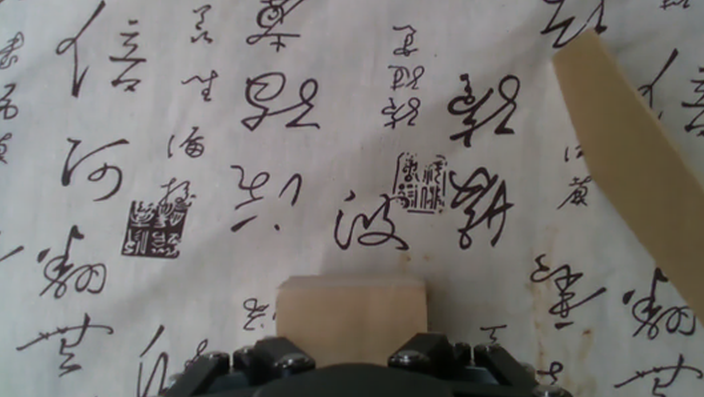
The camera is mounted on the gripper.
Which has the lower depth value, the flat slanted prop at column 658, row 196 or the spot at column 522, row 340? The flat slanted prop at column 658, row 196.
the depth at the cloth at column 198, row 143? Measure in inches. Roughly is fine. 12 inches.
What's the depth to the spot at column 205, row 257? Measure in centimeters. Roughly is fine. 31 centimeters.
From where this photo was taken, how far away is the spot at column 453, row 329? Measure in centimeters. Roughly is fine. 31 centimeters.
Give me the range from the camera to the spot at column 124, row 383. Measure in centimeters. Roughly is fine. 31 centimeters.
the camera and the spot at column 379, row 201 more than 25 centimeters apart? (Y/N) Y.
